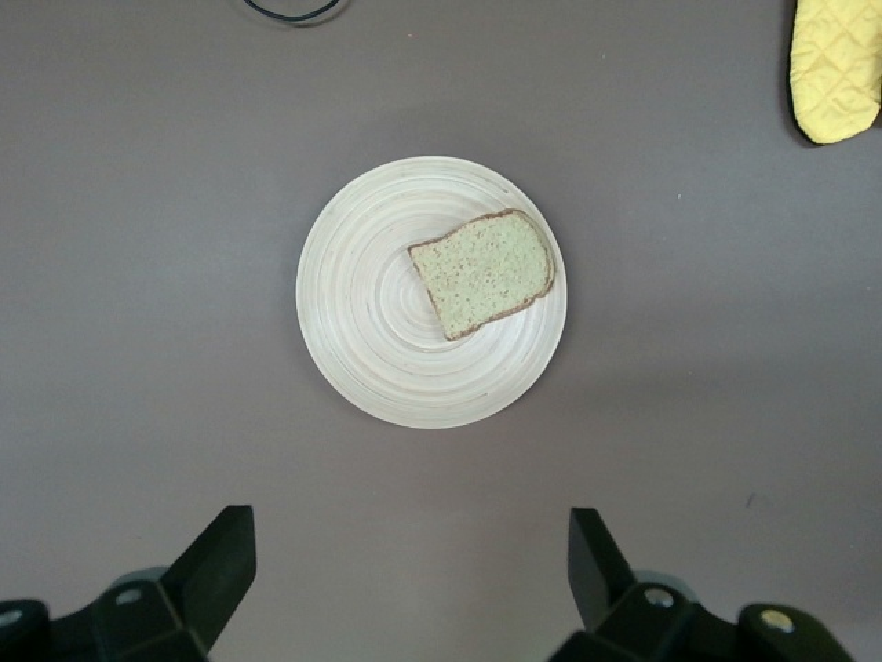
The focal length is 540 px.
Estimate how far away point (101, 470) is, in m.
0.666
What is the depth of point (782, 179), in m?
0.606
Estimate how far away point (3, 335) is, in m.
0.649
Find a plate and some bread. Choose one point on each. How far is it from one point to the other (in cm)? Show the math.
Plate: at (368, 320), depth ≈ 62.5 cm
Bread: at (485, 269), depth ≈ 58.6 cm
Difference across the image ≈ 14.4 cm
Depth difference = 62.5 - 58.6 = 3.9 cm
Straight-line distance = √(difference across the image² + depth difference²) = √(14.4² + 3.9²) = 14.9 cm
